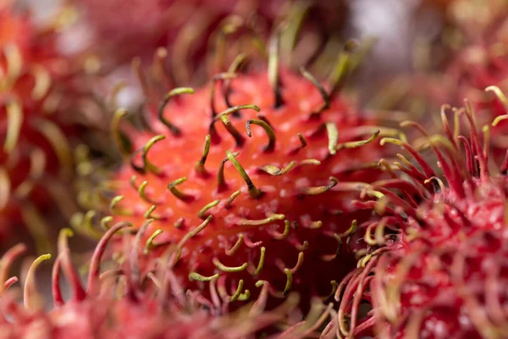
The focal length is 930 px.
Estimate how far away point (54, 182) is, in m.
0.20
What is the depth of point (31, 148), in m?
0.19
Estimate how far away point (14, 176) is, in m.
0.19
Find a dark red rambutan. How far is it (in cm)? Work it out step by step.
Location: (246, 177)
Edges: (79, 218), (376, 162)
Size in the image = √((376 − 79)² + (218 − 162)²) = 302 px
True size ≈ 5.0 cm
Distance from the camera = focal length × true size / size in the image = 930 × 5.0 / 302 = 15.4 cm
